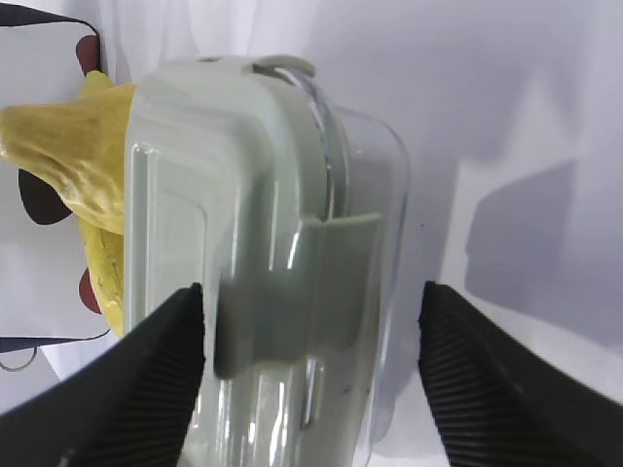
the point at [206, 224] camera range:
123 mm
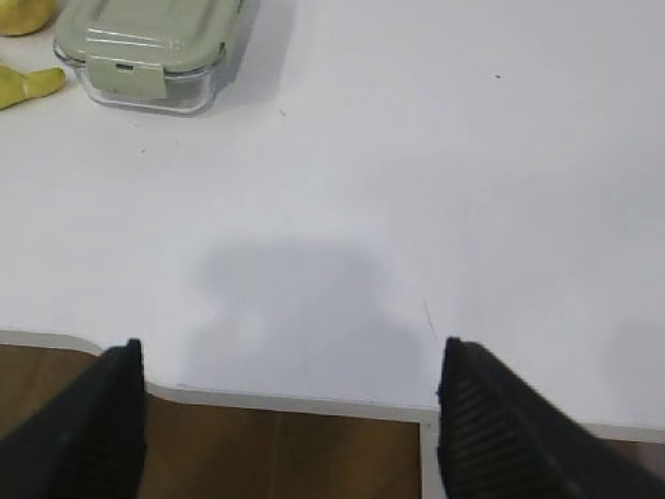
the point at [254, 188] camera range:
402 mm
